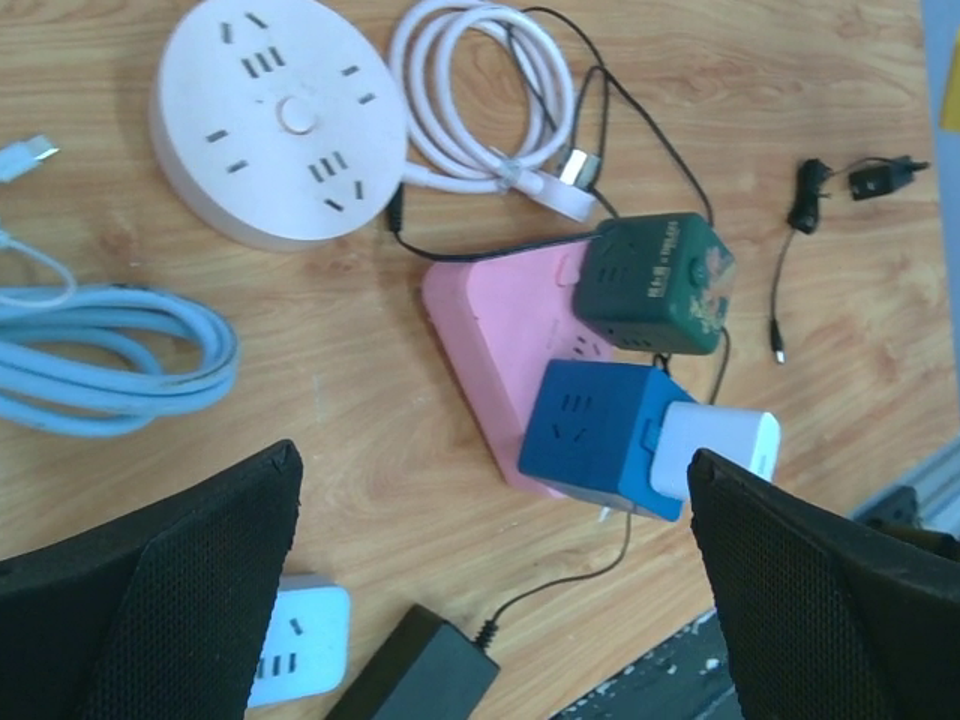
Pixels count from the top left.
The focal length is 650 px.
(1) To close the horizontal gap between the green charger plug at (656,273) and the gripper by moving only the gripper, should it be shifted left or right?
Solution: right
(2) Packing a shelf left to right in the order shown in the photo, does the white power strip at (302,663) go in after or before the green charger plug?
Solution: before
(3) If this picture were rotated 90 degrees clockwise, which of the green charger plug or the white power strip would be further left?
Solution: the white power strip
(4) Turn this picture through a full turn: is the white power strip then on the right or left of it?
Solution: left
